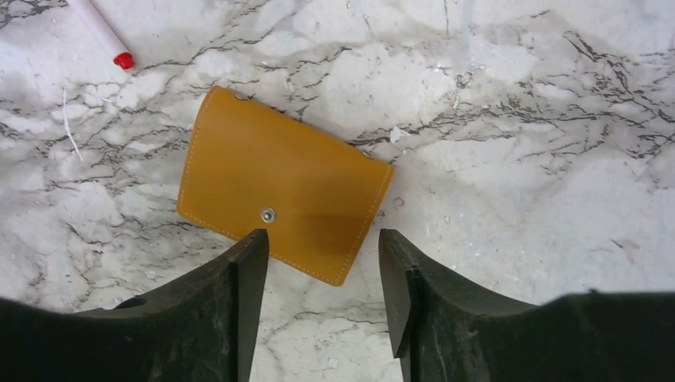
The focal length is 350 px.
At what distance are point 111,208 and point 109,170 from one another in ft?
0.078

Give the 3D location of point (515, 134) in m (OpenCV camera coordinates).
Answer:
(0.091, -0.031, 0.178)

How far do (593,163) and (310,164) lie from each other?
0.481 feet

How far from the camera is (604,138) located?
0.569 feet

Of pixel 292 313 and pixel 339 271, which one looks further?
pixel 292 313

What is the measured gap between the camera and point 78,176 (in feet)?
0.693

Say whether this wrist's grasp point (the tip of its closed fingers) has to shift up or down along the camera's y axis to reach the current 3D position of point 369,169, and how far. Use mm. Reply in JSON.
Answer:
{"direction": "up", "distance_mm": 31}

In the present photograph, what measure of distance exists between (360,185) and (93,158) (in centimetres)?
16.4

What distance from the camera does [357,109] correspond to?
0.603 ft

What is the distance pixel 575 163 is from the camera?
0.178 metres

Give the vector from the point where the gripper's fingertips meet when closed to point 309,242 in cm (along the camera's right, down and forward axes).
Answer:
(-1.0, 0.8, 3.8)

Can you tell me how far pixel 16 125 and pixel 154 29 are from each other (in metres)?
0.110

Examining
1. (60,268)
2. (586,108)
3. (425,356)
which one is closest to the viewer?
(425,356)

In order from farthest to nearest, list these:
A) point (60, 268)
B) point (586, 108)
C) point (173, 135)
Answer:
point (60, 268)
point (173, 135)
point (586, 108)

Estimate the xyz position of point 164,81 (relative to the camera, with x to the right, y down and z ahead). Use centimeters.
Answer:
(-9.9, -6.3, 19.2)

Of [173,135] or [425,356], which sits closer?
[425,356]

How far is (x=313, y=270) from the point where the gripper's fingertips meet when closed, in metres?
0.051

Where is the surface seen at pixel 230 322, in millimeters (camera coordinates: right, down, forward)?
(-30, 36, 95)

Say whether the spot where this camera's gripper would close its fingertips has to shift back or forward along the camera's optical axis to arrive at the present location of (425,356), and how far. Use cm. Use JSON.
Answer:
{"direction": "back", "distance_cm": 6.9}

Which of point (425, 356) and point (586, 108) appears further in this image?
point (586, 108)

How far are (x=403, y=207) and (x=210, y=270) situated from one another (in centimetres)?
12.1

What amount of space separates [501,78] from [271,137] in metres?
0.120

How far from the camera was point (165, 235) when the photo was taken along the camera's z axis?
21.4cm

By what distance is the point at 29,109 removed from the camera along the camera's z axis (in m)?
0.205

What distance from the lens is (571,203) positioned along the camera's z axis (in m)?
0.182

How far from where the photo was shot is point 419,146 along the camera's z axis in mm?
185

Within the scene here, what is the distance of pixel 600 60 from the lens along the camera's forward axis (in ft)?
0.544
